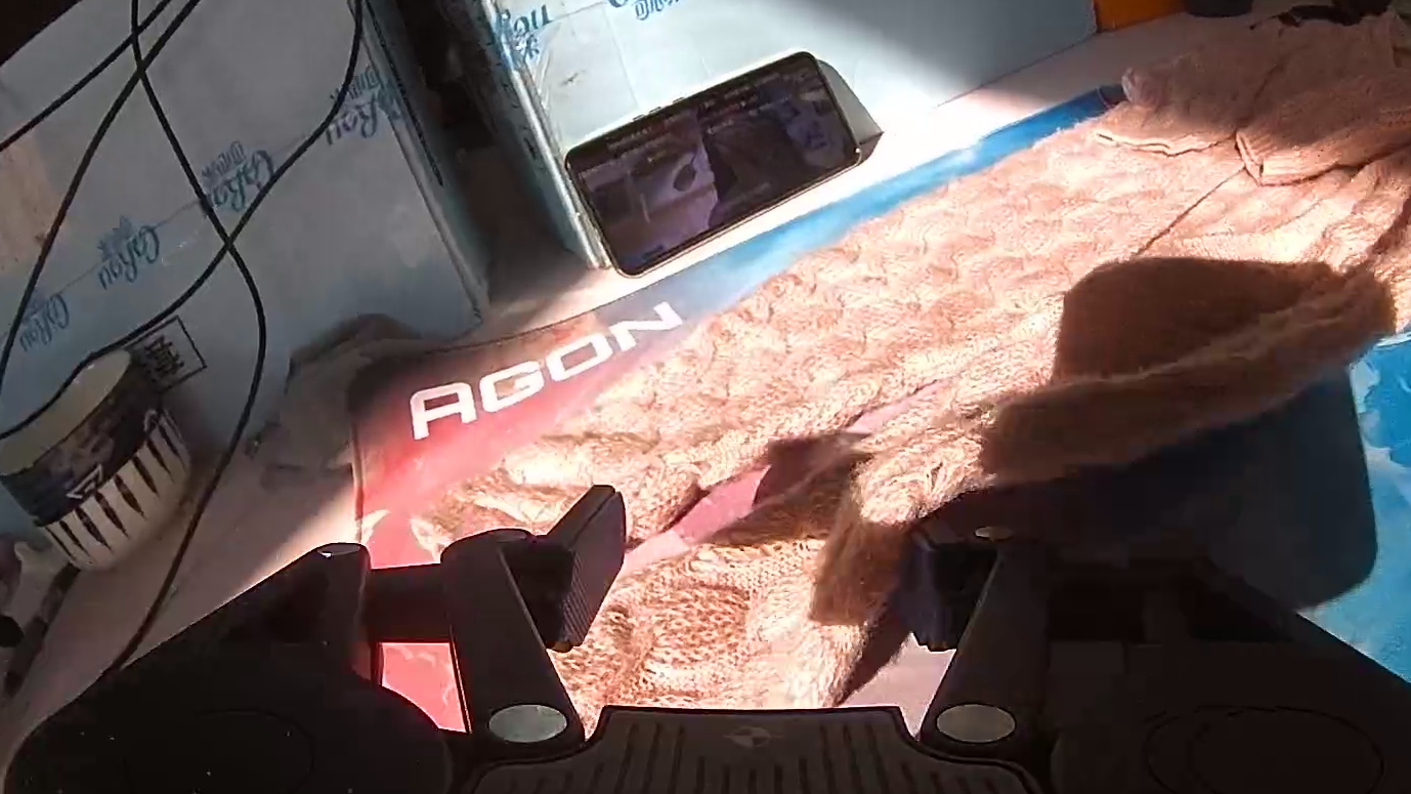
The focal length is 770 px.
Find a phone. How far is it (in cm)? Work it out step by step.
Position in the image: (669, 179)
Edge pixels: (684, 98), (744, 218)
Apparent span = sqrt((744 - 684)**2 + (218 - 98)**2) = 134 px
Actual span ~ 7.5 cm
Distance from the camera = focal length * actual span / apparent span = 770 * 7.5 / 134 = 43.1 cm
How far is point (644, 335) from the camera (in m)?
0.33
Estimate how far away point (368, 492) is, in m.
0.28
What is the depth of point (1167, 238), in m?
0.25
